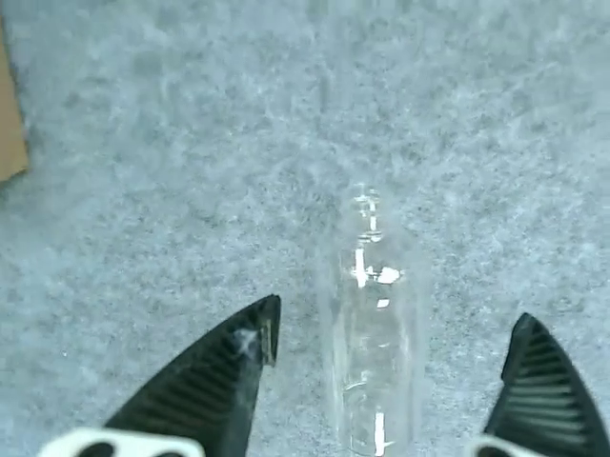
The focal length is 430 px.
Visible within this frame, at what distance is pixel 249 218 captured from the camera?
17.4cm

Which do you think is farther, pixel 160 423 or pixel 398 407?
pixel 398 407

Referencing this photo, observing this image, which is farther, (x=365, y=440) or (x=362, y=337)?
(x=365, y=440)

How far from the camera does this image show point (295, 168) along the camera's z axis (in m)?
0.163

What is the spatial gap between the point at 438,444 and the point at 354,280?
4.43 inches

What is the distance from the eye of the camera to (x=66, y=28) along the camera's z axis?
0.145 m

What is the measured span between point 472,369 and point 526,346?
0.116 m

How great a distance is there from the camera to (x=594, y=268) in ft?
0.567

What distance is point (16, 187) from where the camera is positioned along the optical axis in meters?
0.174

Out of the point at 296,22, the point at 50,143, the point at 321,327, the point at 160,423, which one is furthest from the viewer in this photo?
the point at 321,327

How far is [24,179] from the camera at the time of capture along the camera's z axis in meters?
0.172

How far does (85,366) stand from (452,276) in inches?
7.29

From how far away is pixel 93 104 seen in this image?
0.156 meters

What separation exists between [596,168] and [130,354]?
0.218 metres

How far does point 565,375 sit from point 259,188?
0.117 metres

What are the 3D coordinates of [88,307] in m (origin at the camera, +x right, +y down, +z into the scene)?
(-0.106, 0.036, 0.201)

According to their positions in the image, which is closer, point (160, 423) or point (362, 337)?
point (160, 423)

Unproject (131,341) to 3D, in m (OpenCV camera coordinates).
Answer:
(-0.090, 0.054, 0.209)

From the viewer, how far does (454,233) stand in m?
0.171

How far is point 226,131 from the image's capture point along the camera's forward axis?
158 millimetres

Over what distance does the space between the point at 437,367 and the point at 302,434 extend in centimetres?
8.4

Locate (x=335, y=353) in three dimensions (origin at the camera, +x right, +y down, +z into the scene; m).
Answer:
(0.009, 0.059, 0.204)

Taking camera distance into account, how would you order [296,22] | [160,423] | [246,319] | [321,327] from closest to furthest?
[160,423], [246,319], [296,22], [321,327]
